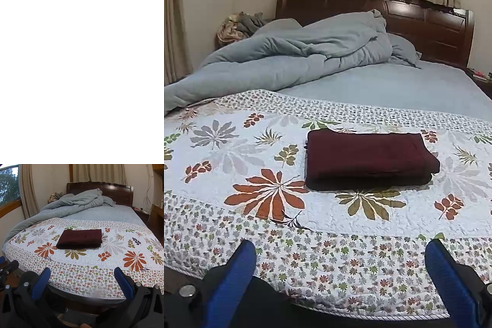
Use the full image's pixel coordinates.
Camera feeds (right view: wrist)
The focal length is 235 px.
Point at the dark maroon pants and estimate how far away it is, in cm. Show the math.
Position in the image: (369, 162)
Edges: (306, 159), (438, 159)
Size in pixels = 438 - 306 = 132 px
Real size ~ 32.2 cm
Distance = focal length * real size / size in pixels = 235 * 32.2 / 132 = 57.3 cm
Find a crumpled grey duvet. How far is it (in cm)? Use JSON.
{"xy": [283, 59], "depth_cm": 109.8}
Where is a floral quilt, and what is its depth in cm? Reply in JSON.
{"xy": [302, 245], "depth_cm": 40.9}
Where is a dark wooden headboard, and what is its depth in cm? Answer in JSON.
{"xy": [432, 24], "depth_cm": 166.1}
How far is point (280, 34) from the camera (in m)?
1.185
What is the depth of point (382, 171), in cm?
51.3
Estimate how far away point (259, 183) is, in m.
0.506
